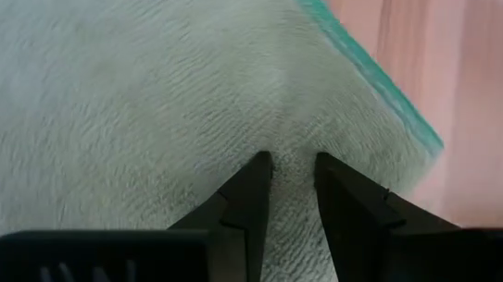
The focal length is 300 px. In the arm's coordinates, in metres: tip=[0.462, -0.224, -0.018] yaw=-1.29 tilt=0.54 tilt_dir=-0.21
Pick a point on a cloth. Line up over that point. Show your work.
Cloth: at (292, 166)
Spot straight below the gripper: (288, 170)
Gap right in the image ≈ -0.005 m
Gap up in the image ≈ 0.002 m
Image right, in the arm's axes = (cos(yaw), sin(yaw)) = (cos(-1.29), sin(-1.29)) = (0.277, -0.961)
Image up, in the arm's axes = (-sin(yaw), cos(yaw)) = (0.961, 0.277)
Move = gap right · image right + gap up · image up = -0.005 · (0.277, -0.961) + 0.002 · (0.961, 0.277) = (0.001, 0.005) m
Goal = tip + move = (0.462, -0.224) + (0.001, 0.005) = (0.463, -0.219) m
Length of the move = √(0.001² + 0.005²) = 0.005 m
Lined up before moving (within 0.02 m)? 0.005 < 0.02, so yes
